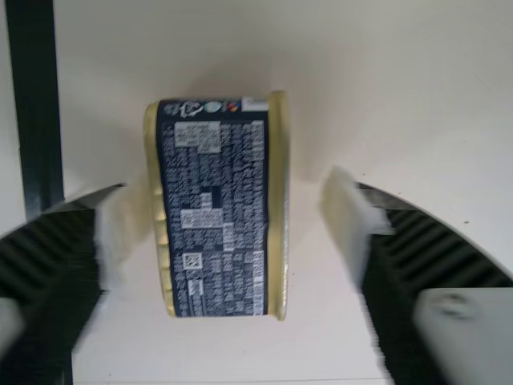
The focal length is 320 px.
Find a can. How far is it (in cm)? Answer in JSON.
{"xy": [218, 151], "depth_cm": 10.7}
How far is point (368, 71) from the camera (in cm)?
15.0
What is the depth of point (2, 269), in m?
0.071
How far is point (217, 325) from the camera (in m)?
0.192
